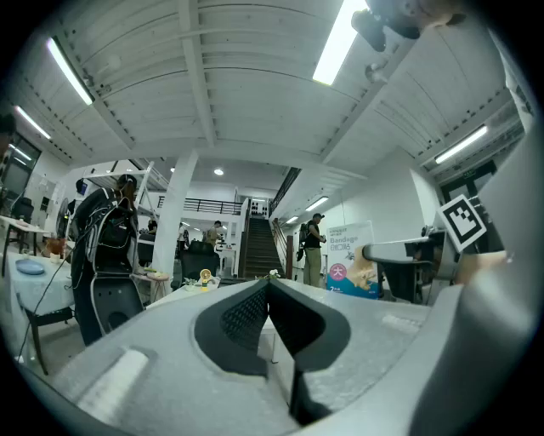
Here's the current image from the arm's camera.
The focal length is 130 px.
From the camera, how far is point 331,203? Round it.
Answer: About 3.9 m from the camera.
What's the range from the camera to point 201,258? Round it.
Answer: Approximately 1.6 m.
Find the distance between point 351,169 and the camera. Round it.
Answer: That's 2.4 m.
